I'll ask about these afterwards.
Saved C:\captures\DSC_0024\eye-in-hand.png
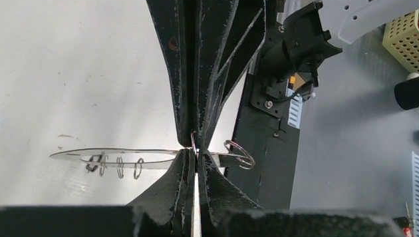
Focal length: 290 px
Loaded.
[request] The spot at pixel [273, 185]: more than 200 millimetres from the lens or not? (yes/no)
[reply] yes
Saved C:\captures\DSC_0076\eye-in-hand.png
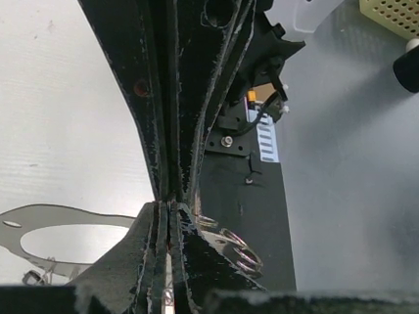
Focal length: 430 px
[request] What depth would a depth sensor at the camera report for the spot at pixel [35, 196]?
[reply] 404 millimetres
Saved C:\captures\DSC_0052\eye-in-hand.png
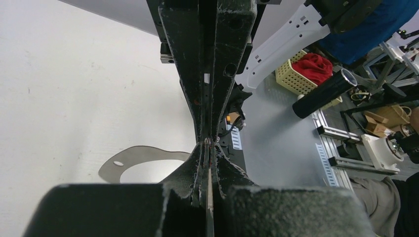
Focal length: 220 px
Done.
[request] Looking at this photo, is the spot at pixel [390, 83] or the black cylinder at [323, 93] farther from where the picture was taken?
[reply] the spot at pixel [390, 83]
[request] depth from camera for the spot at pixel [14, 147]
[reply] 347 millimetres
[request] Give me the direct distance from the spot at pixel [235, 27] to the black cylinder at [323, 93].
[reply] 694 millimetres
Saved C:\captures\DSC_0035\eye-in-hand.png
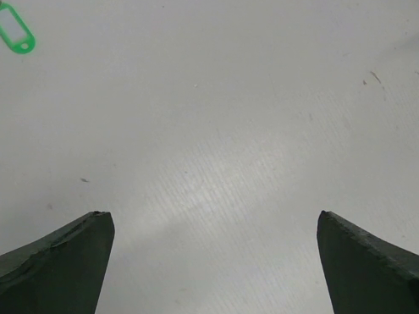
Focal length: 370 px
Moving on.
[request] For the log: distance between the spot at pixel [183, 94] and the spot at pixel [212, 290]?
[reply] 182 millimetres
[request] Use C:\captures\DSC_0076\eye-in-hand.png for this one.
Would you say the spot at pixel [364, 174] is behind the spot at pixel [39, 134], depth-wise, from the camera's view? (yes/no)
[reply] yes
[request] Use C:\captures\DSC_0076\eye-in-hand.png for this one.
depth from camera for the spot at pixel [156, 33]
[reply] 113 millimetres
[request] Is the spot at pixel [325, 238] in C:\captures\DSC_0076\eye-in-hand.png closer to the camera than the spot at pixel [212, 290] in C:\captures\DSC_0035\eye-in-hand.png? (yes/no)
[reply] no
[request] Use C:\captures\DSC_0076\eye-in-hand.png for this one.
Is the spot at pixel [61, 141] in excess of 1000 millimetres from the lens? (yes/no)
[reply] no
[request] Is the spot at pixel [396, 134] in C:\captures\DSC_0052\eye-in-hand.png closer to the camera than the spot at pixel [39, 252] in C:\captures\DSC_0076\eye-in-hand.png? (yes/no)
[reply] no
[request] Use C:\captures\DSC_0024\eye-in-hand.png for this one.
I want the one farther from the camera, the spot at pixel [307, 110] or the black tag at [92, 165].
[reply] the spot at pixel [307, 110]
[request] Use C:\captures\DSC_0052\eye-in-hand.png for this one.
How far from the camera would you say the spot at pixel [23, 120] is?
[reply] 371 millimetres
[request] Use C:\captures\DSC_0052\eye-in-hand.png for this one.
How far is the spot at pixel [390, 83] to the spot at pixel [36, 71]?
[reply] 3559 millimetres
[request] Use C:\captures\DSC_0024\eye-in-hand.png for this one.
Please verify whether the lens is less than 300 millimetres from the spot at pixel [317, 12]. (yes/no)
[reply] no
